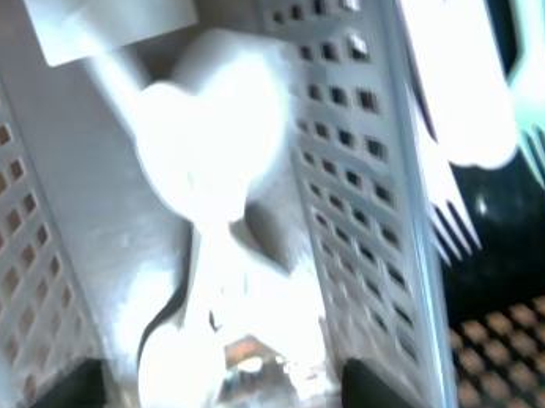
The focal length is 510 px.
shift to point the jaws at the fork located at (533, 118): 138mm to the right, 8mm up
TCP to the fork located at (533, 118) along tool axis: 143mm
